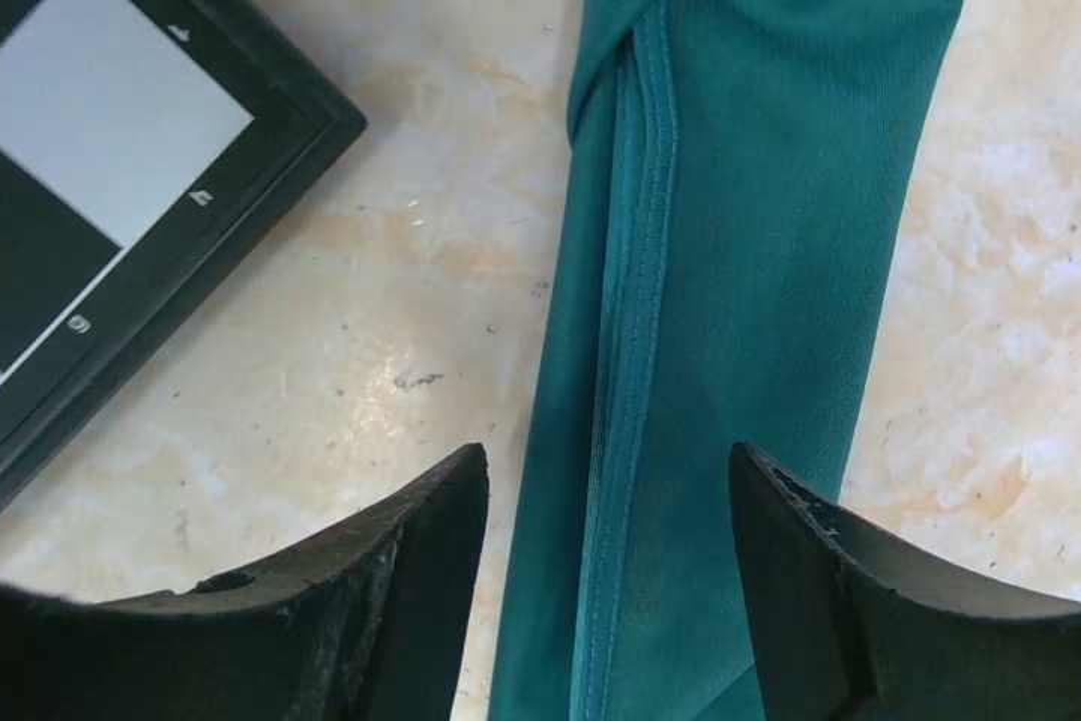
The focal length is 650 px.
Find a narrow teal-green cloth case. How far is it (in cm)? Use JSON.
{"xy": [745, 111], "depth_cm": 14.9}
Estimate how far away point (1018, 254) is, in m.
0.173
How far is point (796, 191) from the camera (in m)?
0.156
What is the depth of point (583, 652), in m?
0.167
